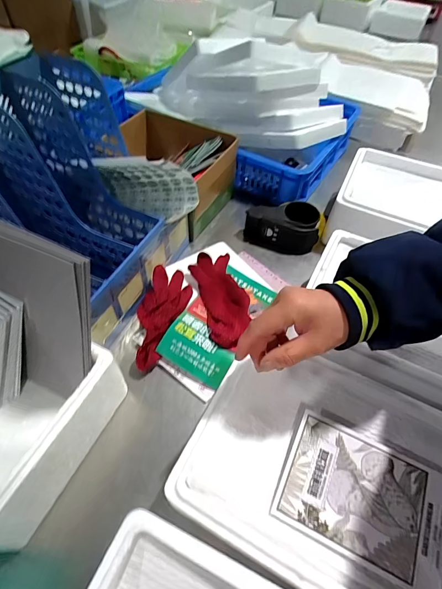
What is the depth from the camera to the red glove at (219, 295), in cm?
57.9
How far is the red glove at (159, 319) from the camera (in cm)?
57.1
